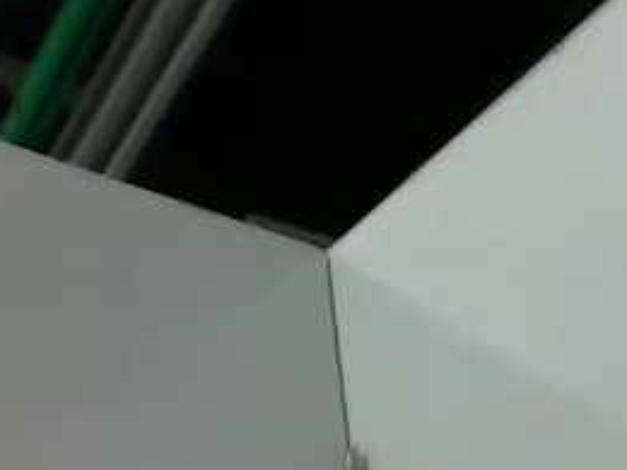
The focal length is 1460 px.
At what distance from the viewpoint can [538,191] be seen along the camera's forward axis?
858mm

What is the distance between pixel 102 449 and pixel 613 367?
294 mm

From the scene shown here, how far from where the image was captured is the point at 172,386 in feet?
2.922

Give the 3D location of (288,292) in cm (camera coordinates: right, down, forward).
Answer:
(-1.7, 3.9, 99.9)

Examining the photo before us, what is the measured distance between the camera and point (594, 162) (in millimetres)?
818

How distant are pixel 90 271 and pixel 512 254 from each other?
258 millimetres

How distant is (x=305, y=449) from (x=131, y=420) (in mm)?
123

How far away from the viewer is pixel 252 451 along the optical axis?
0.895 metres

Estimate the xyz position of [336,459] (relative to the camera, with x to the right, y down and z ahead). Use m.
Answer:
(0.014, 0.144, 0.933)

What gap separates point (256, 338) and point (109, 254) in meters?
0.109

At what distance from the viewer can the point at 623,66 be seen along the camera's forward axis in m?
0.824

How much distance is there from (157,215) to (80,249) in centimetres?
7.4

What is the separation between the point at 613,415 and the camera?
731mm

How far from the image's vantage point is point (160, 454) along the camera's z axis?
2.806 feet

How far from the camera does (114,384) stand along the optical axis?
2.842ft

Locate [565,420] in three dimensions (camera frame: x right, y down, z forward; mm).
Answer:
(134, 99, 766)

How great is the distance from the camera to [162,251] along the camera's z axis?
95.4 centimetres
